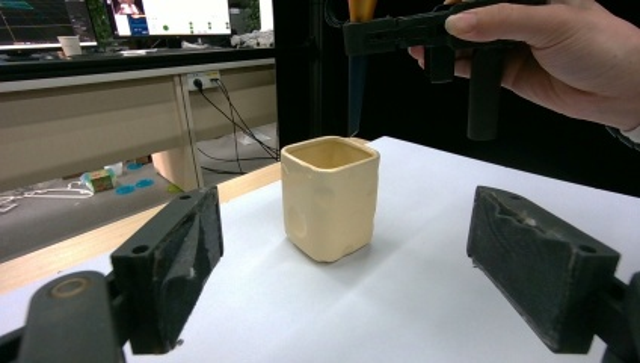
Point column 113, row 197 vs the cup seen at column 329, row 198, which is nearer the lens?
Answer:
the cup seen at column 329, row 198
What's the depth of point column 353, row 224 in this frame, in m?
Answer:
roughly 0.336 m
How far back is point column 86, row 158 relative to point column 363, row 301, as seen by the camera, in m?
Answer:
roughly 1.056 m
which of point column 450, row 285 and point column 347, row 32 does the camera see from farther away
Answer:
point column 450, row 285
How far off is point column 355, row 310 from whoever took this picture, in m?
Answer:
roughly 0.293 m
